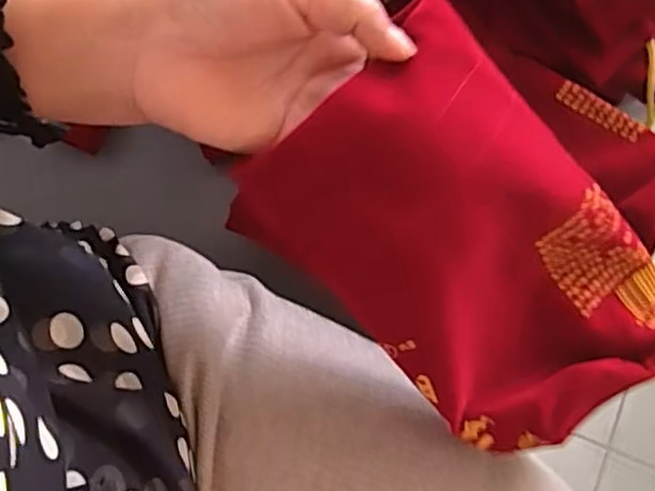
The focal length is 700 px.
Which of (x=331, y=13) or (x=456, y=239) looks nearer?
(x=331, y=13)

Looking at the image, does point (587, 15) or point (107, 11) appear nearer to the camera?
point (107, 11)

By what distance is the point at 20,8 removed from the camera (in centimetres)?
26.6

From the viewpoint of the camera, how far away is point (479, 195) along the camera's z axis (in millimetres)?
291

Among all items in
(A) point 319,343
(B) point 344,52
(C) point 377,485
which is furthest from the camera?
(A) point 319,343

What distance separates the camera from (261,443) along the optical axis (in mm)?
359

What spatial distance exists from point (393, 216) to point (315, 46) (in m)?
0.077

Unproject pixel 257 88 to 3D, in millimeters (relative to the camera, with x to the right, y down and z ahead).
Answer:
(-28, -63, 283)

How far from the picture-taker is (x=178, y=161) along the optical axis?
1.750ft

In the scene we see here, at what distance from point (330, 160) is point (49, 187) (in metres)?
0.330

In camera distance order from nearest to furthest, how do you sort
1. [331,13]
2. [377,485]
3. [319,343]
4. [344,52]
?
1. [331,13]
2. [344,52]
3. [377,485]
4. [319,343]

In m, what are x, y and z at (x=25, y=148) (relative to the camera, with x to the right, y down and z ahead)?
(-0.217, -0.070, 0.519)

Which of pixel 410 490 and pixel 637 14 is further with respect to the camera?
pixel 637 14

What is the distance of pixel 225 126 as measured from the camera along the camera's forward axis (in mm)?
281

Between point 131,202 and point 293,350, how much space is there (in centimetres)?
22.4

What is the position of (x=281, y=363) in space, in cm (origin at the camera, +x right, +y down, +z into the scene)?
(-2.5, 6.4, 38.2)

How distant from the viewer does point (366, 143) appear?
273 mm

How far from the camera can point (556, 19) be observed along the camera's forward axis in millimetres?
438

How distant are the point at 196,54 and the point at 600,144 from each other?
0.265 meters

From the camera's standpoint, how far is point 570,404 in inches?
13.06

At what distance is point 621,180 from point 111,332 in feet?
0.977

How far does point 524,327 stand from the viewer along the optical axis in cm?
33.9

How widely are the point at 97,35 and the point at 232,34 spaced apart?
0.169 ft
